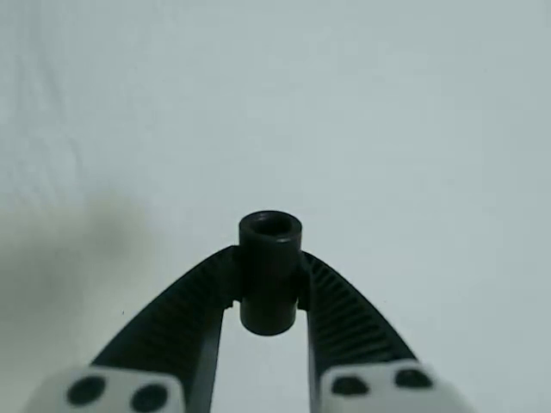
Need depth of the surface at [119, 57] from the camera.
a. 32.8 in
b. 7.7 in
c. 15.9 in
b. 7.7 in
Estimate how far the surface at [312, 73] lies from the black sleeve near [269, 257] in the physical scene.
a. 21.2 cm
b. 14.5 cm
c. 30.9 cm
b. 14.5 cm
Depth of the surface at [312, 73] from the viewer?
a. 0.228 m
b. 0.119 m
a. 0.228 m
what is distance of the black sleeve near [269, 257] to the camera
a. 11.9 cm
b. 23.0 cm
a. 11.9 cm
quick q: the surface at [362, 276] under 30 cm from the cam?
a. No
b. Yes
b. Yes
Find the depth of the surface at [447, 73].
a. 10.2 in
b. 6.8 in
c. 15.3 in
a. 10.2 in
